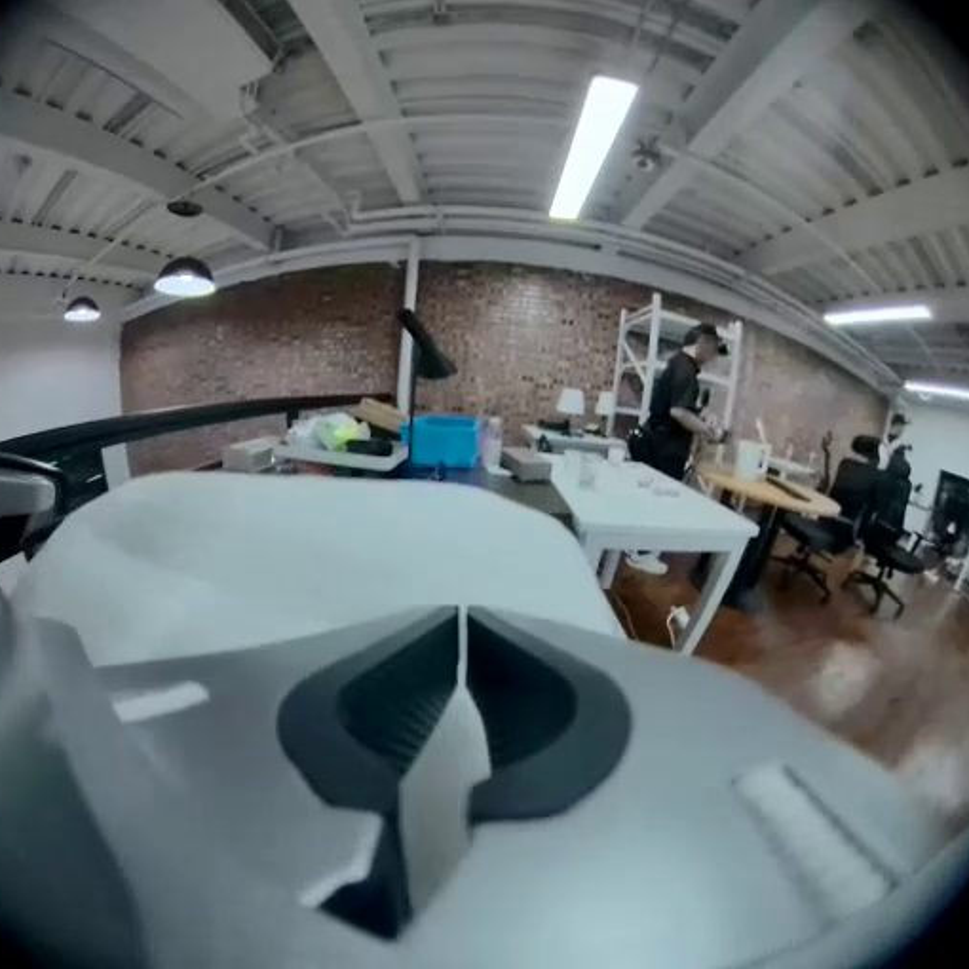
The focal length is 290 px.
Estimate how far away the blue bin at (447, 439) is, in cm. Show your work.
Physical span: about 24.2 cm
Edges: (413, 442), (477, 442)
Span in the image = 477 - 413 = 64 px
Depth = focal length * physical span / span in the image = 290 * 24.2 / 64 = 109.7 cm
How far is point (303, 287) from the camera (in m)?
2.759
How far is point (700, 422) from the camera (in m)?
1.352
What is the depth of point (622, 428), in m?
2.717
